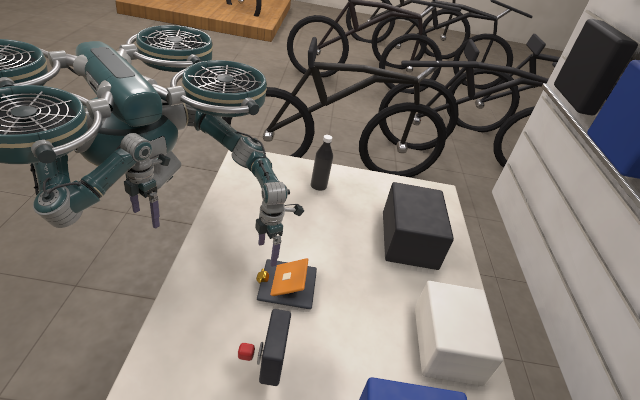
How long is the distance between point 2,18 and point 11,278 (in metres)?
4.045

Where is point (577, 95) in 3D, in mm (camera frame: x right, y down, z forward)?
(770, -312, 1280)

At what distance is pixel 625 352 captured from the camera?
41.71 inches

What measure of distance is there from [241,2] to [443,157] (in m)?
3.668

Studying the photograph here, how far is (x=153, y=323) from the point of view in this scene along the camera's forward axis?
118.8 centimetres

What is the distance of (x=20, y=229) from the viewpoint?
2.471 meters

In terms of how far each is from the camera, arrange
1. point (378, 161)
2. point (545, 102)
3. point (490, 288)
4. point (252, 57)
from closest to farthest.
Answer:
point (545, 102) < point (490, 288) < point (378, 161) < point (252, 57)

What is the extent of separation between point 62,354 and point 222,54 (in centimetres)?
384.1

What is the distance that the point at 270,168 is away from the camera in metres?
1.210

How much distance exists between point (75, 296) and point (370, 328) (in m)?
1.667

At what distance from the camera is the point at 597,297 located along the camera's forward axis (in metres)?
1.190

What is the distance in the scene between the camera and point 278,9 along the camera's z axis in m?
6.154

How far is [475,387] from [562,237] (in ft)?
1.891

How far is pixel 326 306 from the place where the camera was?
132.4 cm

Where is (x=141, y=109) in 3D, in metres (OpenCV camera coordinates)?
(-0.455, -0.231, 1.092)

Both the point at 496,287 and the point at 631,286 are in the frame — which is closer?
the point at 631,286

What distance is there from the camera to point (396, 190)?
1589 mm

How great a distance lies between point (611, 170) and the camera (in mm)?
1152

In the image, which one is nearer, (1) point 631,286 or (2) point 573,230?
(1) point 631,286

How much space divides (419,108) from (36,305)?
263.1cm

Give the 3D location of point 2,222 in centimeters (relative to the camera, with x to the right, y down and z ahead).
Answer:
(-184.7, 13.1, 249.1)

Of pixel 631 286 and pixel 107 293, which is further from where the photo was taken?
pixel 107 293

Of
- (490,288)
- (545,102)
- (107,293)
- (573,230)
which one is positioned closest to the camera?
(573,230)
